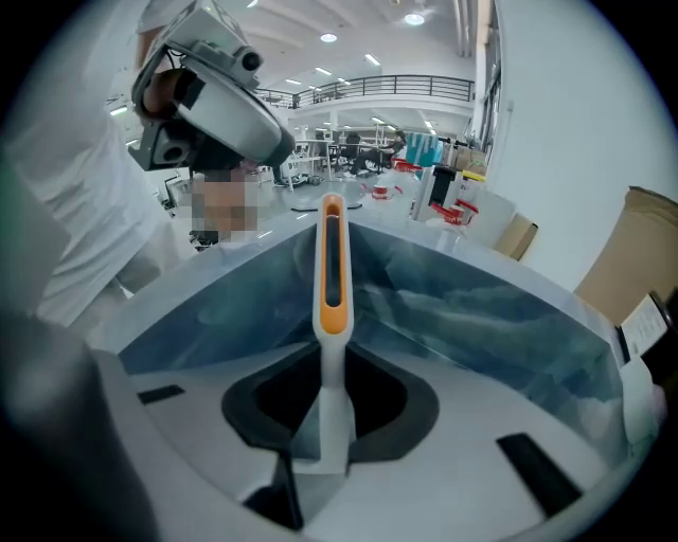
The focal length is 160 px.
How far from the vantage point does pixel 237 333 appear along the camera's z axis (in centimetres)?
11.4

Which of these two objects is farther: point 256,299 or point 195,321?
point 256,299

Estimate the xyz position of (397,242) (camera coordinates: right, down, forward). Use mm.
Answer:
(51, -19, 128)

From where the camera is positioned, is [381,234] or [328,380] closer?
[328,380]

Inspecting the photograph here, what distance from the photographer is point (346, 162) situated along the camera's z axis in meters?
3.846

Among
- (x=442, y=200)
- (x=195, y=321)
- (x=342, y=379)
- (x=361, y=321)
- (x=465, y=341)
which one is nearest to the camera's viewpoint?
(x=195, y=321)

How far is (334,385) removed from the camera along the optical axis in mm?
99

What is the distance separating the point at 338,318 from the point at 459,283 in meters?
0.100

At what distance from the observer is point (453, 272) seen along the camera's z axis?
0.109 m

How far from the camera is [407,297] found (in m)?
0.151

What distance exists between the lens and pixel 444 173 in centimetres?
72.8

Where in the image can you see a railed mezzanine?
(371, 89)

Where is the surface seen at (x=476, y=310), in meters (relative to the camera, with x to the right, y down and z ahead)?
(0.119, 0.039, 0.109)

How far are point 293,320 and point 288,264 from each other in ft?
0.246

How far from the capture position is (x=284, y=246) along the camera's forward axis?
4.86 inches

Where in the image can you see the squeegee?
(332, 264)

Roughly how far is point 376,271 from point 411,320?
70 mm

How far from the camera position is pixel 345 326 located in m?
0.107

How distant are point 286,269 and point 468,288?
153 mm
